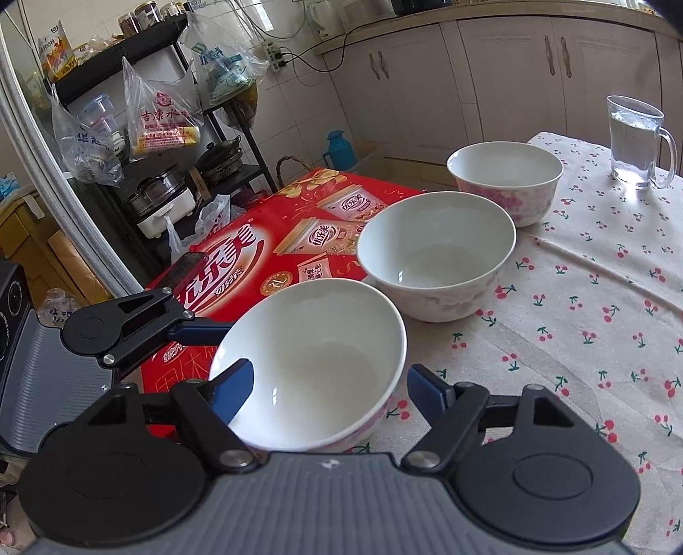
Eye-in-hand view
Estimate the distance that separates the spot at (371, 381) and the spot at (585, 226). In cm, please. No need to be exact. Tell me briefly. Looks like 24 cm.
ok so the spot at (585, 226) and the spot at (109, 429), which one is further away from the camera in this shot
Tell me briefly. My answer is the spot at (585, 226).
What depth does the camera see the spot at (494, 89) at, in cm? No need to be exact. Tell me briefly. Estimated at 88 cm.
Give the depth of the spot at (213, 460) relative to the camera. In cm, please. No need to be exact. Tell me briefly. Maybe 5 cm.
